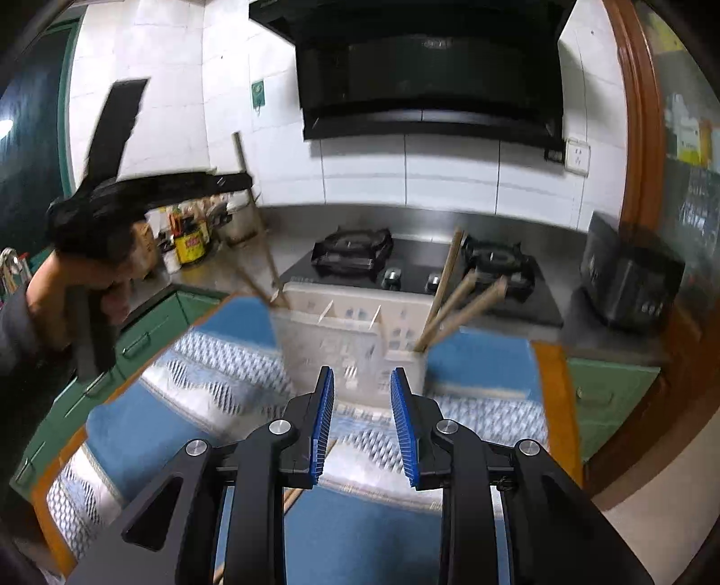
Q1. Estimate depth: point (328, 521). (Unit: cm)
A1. Approx. 22.3cm.

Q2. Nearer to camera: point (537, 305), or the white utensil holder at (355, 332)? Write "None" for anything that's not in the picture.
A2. The white utensil holder at (355, 332).

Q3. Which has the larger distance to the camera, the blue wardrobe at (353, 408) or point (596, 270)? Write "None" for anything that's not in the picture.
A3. None

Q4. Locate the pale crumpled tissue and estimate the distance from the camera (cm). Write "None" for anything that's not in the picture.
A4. None

